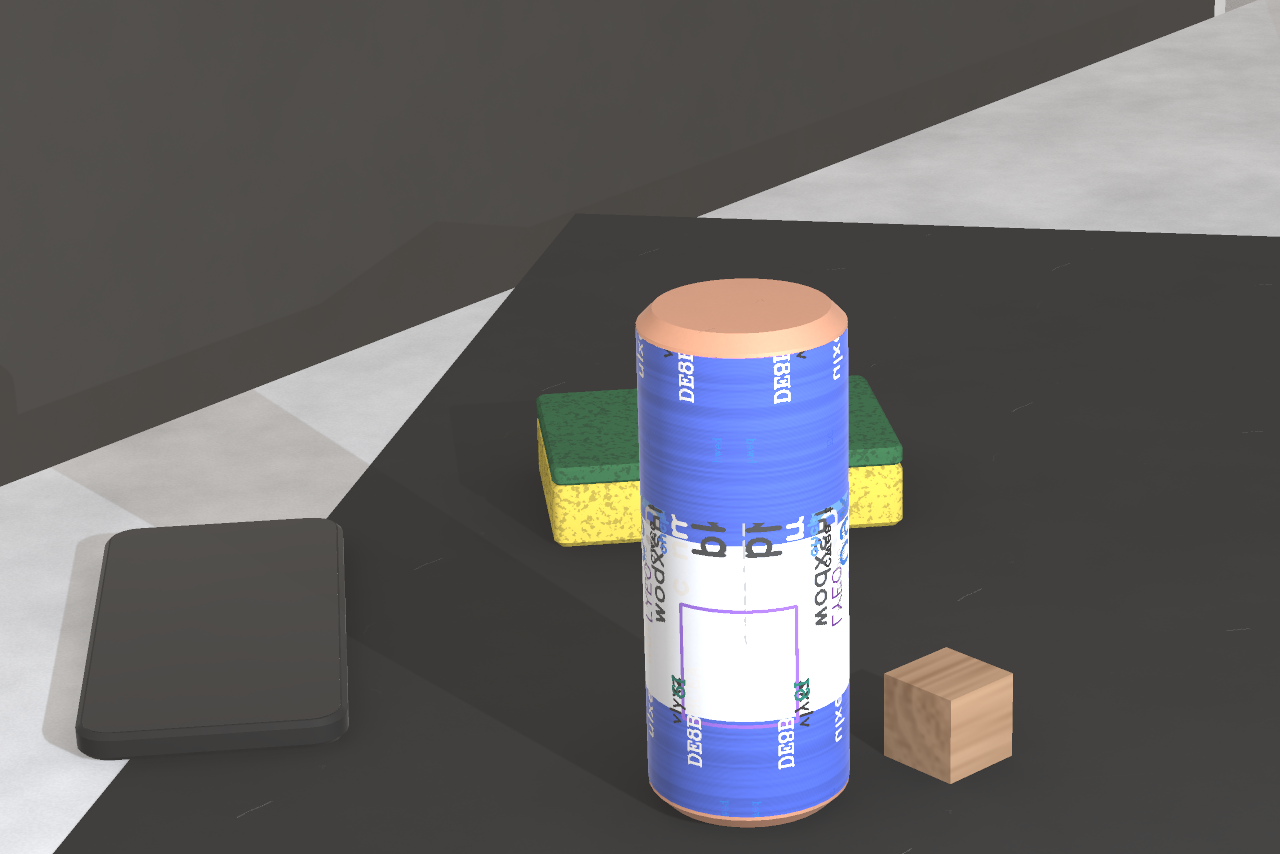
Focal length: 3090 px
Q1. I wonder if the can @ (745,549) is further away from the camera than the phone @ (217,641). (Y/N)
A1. N

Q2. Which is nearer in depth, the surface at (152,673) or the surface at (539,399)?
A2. the surface at (152,673)

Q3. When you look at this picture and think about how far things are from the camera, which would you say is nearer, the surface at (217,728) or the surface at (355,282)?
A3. the surface at (217,728)

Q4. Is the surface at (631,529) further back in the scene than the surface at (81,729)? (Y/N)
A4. Y

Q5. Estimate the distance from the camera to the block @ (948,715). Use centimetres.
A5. 80.9 cm

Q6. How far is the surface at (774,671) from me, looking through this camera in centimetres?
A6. 77.6 cm

